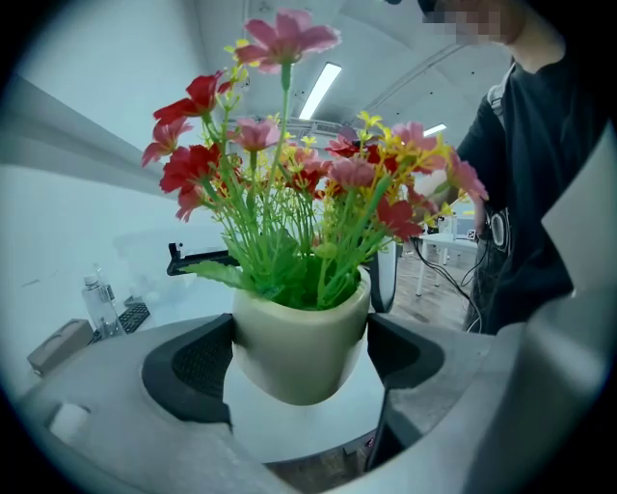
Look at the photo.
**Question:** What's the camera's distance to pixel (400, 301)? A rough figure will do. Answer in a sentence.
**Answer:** Along the camera's viewing axis, pixel (400, 301) is 1.5 m out.

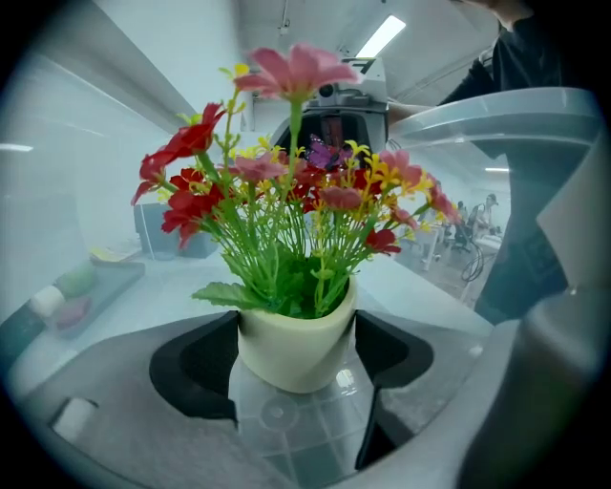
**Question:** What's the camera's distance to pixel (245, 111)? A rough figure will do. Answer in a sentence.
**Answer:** Along the camera's viewing axis, pixel (245, 111) is 1.7 m out.

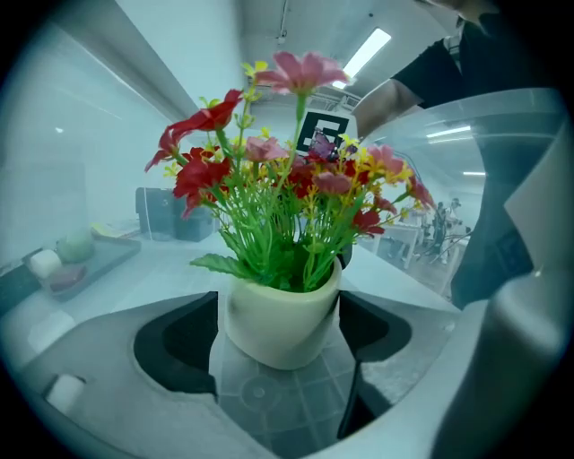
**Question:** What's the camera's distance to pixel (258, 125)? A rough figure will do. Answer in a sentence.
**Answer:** Along the camera's viewing axis, pixel (258, 125) is 2.6 m out.

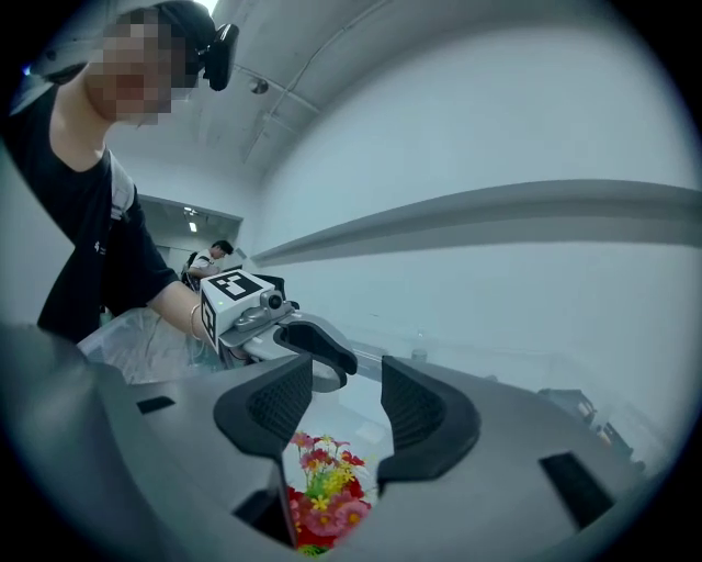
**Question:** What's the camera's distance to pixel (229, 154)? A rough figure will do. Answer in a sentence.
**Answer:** Along the camera's viewing axis, pixel (229, 154) is 2.1 m out.

